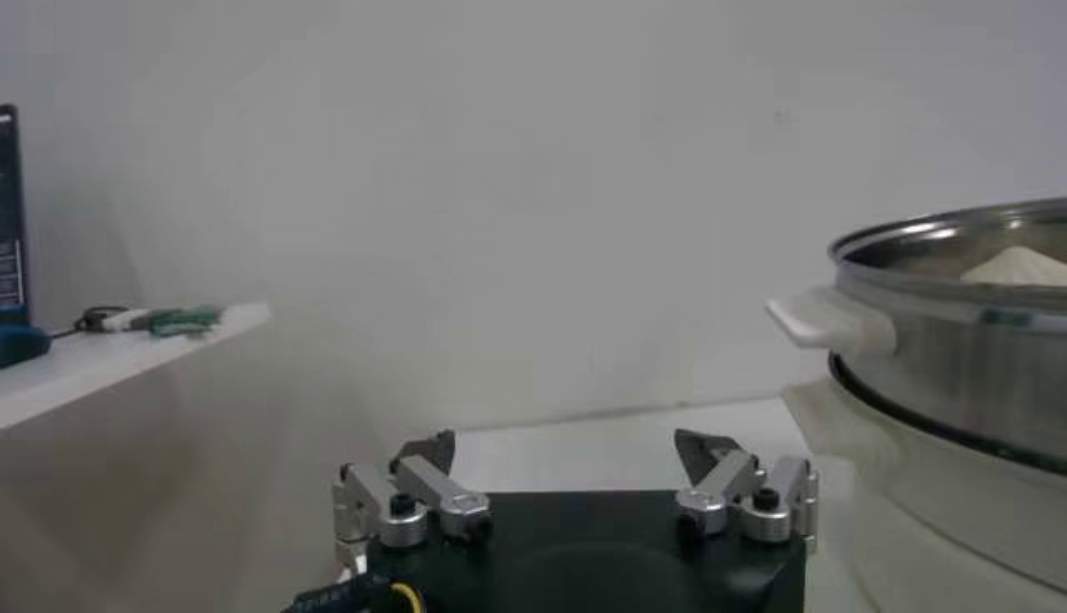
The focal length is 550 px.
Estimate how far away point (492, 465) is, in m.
0.60
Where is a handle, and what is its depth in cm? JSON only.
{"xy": [827, 322], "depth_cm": 27.4}
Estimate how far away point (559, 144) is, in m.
0.61
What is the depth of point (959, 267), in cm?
37.9
